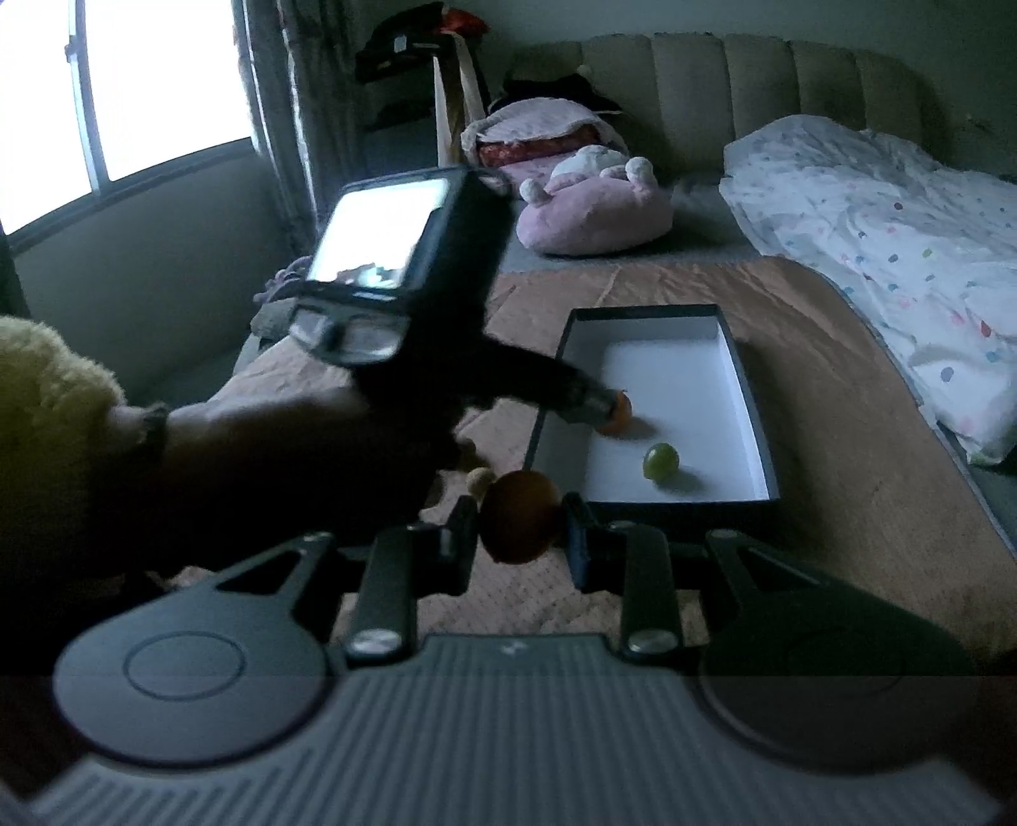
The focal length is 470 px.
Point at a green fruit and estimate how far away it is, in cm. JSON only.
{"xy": [661, 460], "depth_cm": 33.4}
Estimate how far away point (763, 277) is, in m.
0.624
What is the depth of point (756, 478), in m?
0.316
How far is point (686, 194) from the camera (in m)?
1.263
